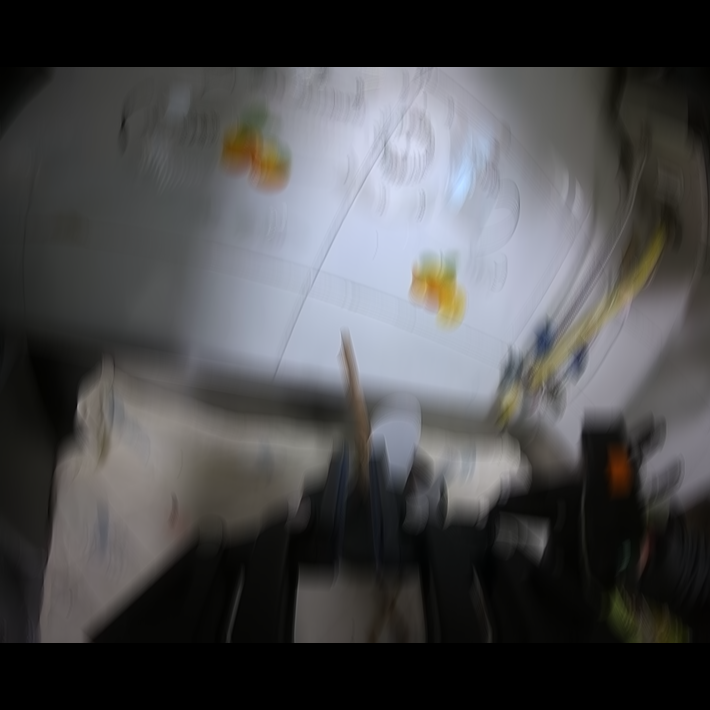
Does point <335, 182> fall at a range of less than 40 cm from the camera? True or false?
true
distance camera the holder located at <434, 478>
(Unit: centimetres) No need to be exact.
27
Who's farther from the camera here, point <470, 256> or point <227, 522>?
point <470, 256>
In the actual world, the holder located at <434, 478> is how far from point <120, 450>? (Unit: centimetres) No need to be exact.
35
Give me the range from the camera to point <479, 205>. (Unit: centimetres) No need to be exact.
28
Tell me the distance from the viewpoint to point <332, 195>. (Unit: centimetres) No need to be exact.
23
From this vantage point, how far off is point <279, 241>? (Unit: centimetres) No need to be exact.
24
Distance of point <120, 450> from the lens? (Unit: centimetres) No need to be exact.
23
